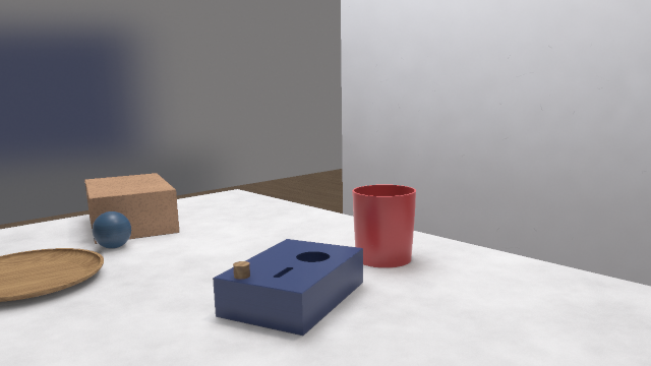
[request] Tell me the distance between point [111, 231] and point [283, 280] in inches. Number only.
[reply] 10.8
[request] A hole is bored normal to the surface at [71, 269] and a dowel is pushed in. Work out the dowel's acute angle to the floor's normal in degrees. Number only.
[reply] 0
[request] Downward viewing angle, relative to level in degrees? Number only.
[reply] 10
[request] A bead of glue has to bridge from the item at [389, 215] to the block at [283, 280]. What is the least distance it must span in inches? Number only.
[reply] 1.6
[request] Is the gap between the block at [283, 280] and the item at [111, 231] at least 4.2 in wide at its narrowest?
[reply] yes
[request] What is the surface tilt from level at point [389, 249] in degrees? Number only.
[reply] 87
